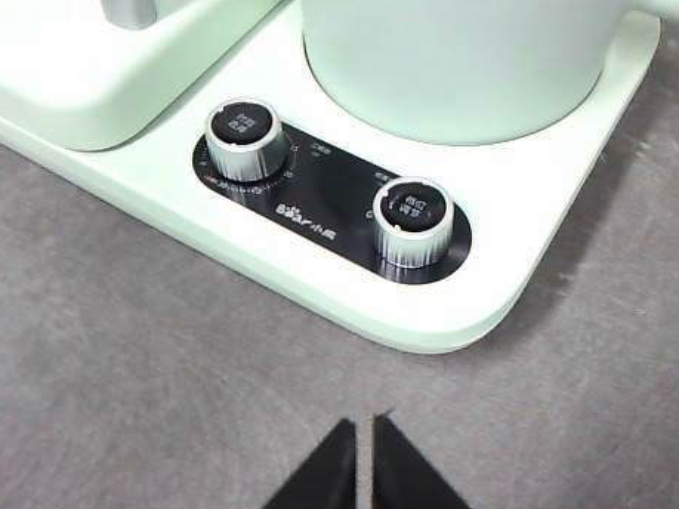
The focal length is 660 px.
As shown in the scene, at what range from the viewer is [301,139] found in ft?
1.035

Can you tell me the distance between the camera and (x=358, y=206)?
29.4 cm

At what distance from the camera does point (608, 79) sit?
33.4cm

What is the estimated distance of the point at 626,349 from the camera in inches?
12.22

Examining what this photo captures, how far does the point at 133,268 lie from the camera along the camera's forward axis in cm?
34.5

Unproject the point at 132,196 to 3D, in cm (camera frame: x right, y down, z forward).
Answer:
(-9.5, -2.7, 31.1)

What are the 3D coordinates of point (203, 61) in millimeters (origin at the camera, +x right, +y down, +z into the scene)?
(-66, -94, 334)

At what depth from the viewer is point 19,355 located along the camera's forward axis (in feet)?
1.046

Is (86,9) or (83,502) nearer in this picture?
(83,502)

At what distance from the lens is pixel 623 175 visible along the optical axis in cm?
37.1

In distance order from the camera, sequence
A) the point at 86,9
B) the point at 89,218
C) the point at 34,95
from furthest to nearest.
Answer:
the point at 89,218 > the point at 86,9 > the point at 34,95

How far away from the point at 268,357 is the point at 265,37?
0.168 m

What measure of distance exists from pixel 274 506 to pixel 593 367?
253mm

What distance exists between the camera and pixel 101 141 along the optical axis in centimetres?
30.9

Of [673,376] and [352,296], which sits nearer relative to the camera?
[352,296]

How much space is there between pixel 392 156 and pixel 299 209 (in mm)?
53

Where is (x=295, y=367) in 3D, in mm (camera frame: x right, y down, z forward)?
(-21, 53, 311)

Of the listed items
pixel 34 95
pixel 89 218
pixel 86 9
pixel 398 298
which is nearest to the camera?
pixel 398 298

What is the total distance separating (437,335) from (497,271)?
3.8 cm

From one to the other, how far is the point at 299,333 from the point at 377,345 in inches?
1.51

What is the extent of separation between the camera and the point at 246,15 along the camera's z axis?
0.348 meters

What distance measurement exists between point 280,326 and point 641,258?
0.187m

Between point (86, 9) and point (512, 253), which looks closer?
point (512, 253)
